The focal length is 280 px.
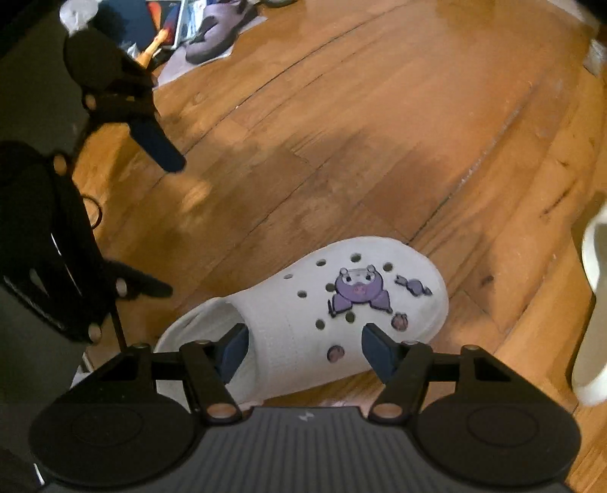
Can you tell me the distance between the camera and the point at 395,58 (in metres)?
0.354

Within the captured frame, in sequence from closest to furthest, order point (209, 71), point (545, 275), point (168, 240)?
point (545, 275)
point (168, 240)
point (209, 71)

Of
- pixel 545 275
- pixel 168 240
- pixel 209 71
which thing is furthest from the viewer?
pixel 209 71

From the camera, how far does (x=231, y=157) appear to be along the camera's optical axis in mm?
365

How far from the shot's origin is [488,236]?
0.254 metres

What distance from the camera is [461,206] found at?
0.270 m

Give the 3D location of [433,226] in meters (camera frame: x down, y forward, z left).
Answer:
(-0.032, 0.272, -0.132)

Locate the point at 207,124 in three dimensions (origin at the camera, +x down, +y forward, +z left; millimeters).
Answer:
(-214, 408, 157)

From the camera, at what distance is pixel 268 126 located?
364 millimetres

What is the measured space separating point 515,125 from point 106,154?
734 mm

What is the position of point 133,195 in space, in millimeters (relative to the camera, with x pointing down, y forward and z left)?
(-103, 407, 284)

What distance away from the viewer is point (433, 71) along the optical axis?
330 mm

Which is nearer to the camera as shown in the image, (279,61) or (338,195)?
(338,195)

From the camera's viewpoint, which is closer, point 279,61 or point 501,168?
point 501,168

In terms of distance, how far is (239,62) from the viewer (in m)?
0.461

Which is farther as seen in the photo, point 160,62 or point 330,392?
point 160,62

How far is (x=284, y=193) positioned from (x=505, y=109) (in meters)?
0.333

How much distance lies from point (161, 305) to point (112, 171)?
0.323 metres

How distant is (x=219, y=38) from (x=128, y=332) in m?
0.652

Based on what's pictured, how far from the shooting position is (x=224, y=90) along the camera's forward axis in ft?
1.419

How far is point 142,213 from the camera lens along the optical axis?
386mm

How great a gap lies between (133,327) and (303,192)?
28.5 centimetres

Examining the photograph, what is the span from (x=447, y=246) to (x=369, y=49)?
0.352 m
